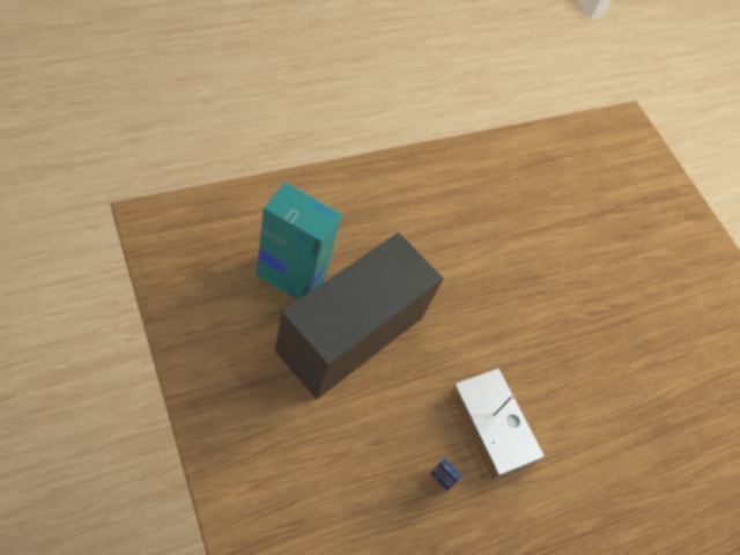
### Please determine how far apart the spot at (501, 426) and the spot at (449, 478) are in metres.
~0.105 m

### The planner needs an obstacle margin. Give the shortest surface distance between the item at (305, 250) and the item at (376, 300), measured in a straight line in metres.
~0.026 m

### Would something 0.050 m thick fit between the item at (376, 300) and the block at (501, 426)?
yes

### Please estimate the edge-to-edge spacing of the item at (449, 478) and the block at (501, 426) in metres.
~0.055 m

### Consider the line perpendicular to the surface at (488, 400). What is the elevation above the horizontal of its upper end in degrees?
~90°

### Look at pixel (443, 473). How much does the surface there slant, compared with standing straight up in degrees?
~1°

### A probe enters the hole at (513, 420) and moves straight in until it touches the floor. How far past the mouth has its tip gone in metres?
~0.008 m

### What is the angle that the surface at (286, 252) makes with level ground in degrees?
~90°

